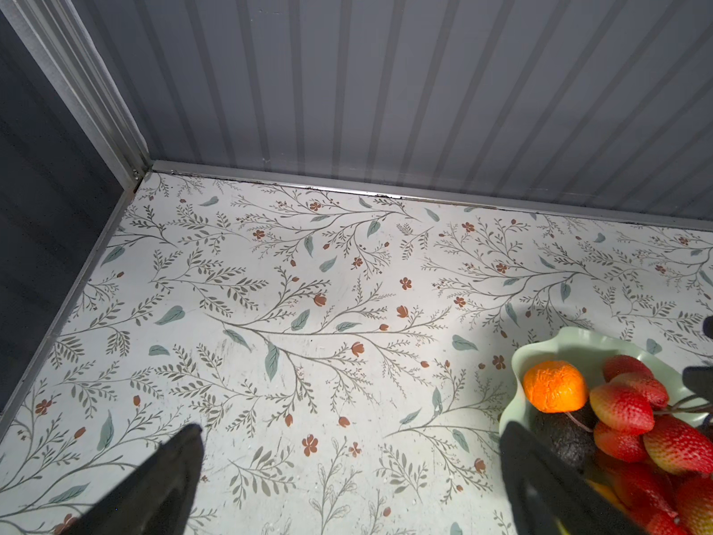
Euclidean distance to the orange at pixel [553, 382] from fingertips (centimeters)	27.3
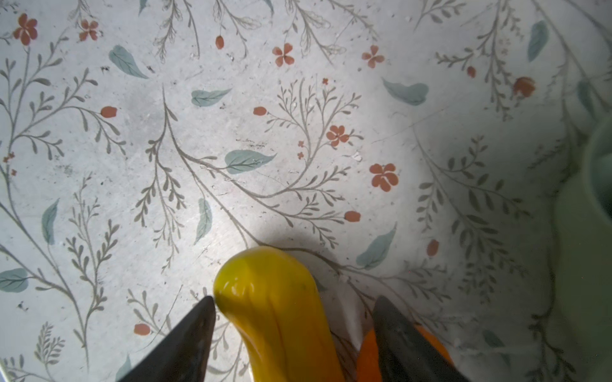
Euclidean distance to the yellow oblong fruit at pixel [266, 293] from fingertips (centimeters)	1.6
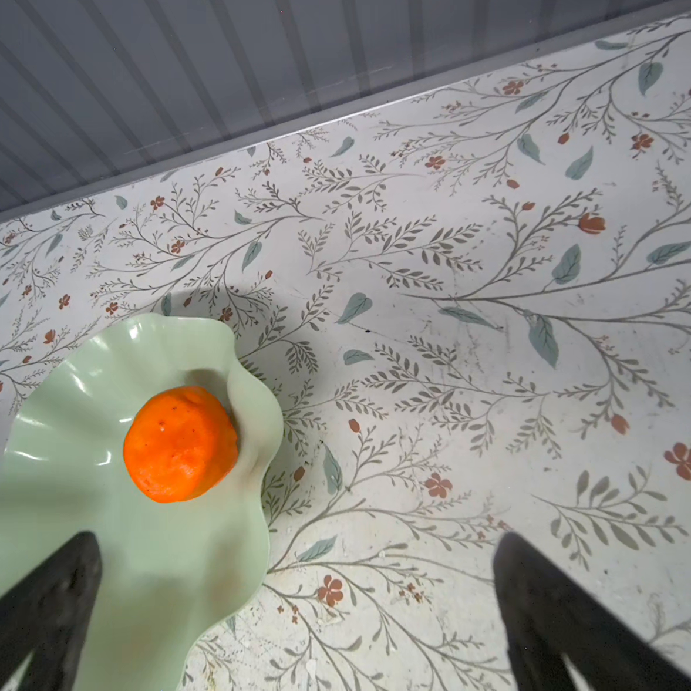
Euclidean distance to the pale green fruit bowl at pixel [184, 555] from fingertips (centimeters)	22.5
